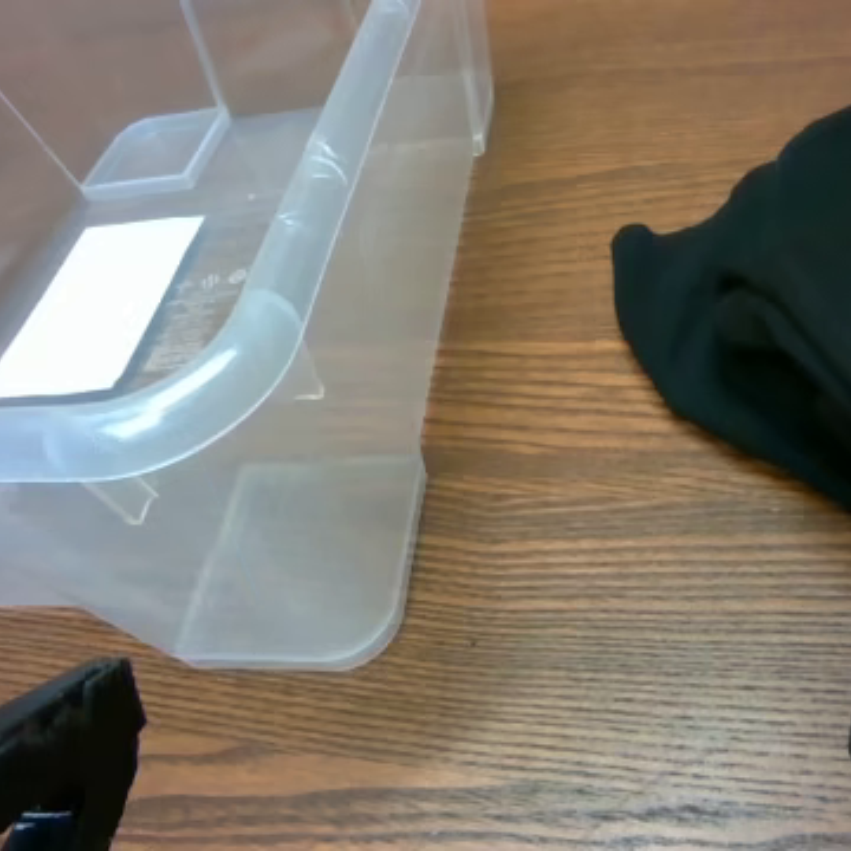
(1) I need to center on the container seen at (105, 202). Shift left or right?
Solution: left
(2) How much more forward travel do the fingers need to be level with the container seen at (105, 202) in cm? No need to be exact.
Solution: 37
